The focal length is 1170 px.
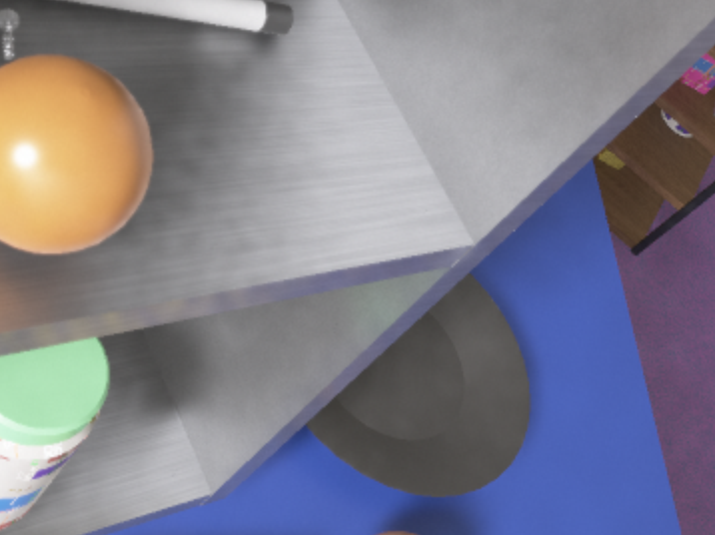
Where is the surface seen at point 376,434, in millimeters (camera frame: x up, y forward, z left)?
(-101, 712, -11)

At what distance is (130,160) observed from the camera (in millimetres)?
317

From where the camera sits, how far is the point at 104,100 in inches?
12.34

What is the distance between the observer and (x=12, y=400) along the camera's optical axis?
466mm

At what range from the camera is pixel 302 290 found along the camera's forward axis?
0.405 meters

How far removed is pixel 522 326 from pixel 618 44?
1.540ft

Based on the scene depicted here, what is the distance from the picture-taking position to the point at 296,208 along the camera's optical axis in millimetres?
408

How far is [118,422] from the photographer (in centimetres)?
61.4

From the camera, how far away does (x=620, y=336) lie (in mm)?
885

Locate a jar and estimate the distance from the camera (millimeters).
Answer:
[0,434], 466 millimeters

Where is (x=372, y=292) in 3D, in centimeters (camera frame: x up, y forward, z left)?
(-1.0, 49.5, -0.6)

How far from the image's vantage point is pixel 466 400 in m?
0.765
